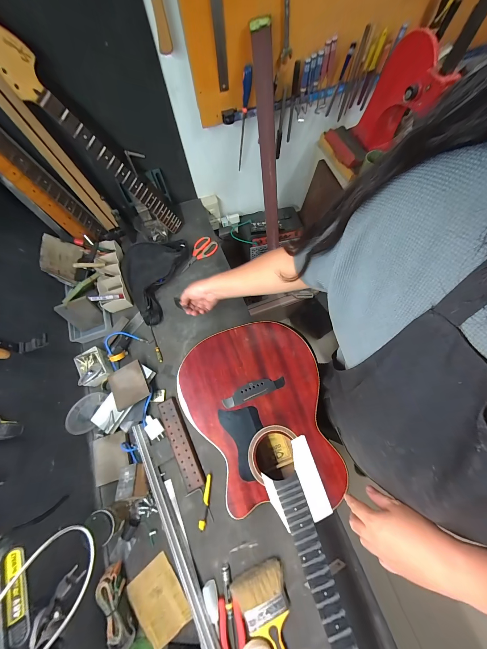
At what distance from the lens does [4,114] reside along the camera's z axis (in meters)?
0.56

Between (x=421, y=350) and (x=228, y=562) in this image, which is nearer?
(x=421, y=350)

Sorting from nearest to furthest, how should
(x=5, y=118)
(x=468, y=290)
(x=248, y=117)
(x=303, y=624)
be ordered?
(x=468, y=290)
(x=303, y=624)
(x=5, y=118)
(x=248, y=117)

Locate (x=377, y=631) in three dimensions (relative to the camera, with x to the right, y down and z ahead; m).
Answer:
(0.308, 0.706, 0.519)

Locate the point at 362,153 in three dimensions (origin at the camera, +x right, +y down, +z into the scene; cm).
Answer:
(40.7, -58.7, 77.4)

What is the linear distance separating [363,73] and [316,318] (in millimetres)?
1101

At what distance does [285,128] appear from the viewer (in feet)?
2.61

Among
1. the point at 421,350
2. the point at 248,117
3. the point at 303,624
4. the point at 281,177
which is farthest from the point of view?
the point at 281,177

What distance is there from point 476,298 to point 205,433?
551 mm

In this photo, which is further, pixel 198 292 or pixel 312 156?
pixel 312 156

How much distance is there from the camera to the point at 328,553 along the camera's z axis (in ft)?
1.86

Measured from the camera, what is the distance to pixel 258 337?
2.131 ft

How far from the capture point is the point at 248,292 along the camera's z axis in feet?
1.90

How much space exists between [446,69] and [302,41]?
36.0cm

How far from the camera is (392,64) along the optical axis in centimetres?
68.7

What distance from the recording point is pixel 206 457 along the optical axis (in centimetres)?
62.4

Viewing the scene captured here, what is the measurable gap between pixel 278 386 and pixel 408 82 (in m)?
0.99

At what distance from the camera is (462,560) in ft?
0.94

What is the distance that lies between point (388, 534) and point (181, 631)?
0.56 meters

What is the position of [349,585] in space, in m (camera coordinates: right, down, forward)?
(0.251, 0.622, 0.538)

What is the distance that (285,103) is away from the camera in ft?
2.40

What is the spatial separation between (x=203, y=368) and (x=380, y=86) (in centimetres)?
105.0

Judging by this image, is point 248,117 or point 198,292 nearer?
point 198,292
